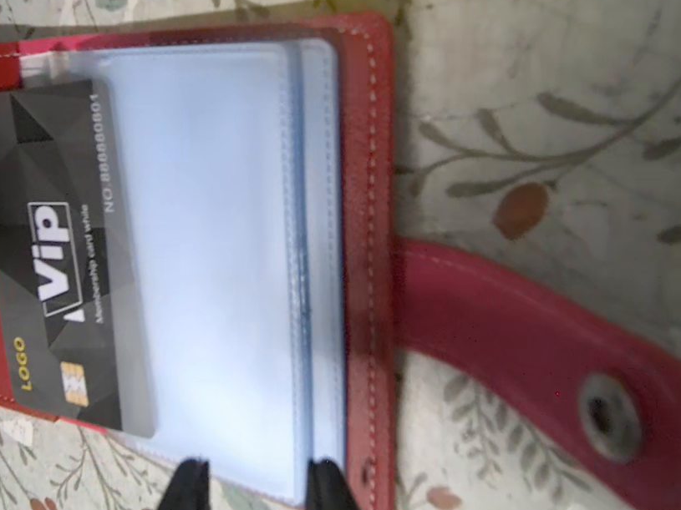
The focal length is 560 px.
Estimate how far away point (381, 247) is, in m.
0.105
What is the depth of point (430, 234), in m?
0.110
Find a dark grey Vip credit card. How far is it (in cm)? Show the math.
Position in the image: (38, 131)
Edges: (34, 87), (78, 420)
Size in the image = √((78 − 34)² + (420 − 87)²) = 336 px
Real size ≈ 7.8 cm
Distance = focal length × real size / size in the image = 560 × 7.8 / 336 = 13.0 cm
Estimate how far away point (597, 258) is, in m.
0.097
